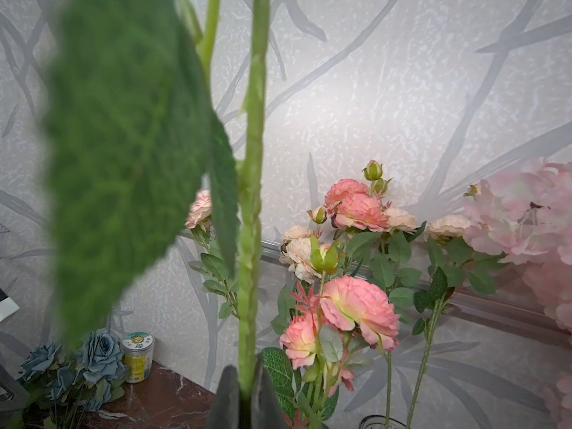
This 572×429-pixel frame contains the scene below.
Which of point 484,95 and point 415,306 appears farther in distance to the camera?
point 484,95

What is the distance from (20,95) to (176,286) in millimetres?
553

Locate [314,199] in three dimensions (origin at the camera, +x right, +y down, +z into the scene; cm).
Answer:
(5.5, -3.1, 62.3)

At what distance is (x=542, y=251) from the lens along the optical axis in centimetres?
29.7

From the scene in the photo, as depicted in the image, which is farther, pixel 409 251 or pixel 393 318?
pixel 409 251

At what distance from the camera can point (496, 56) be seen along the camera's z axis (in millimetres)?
530

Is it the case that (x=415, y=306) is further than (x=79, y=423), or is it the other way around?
(x=79, y=423)

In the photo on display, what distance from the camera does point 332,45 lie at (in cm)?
59.4

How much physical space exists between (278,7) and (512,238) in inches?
23.35

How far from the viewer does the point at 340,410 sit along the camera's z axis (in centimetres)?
62.1

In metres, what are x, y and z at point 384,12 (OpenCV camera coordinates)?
(0.180, -0.358, 0.566)

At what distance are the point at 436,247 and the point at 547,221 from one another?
0.188 m

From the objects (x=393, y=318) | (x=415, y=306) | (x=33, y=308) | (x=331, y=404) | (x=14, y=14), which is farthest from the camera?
(x=33, y=308)

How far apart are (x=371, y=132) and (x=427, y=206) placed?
16.9 centimetres

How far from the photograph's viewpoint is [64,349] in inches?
21.78

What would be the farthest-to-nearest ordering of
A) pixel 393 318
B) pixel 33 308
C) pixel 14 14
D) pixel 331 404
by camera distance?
pixel 33 308
pixel 14 14
pixel 331 404
pixel 393 318

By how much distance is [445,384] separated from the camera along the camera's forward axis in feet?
1.868

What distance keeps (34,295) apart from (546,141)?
109.9cm

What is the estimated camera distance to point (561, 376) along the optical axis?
523 mm

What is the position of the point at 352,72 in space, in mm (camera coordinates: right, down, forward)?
(127, -267, 588)

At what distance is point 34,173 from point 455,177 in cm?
89.5

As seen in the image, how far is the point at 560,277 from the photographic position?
356mm

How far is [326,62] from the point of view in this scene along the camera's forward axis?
600mm
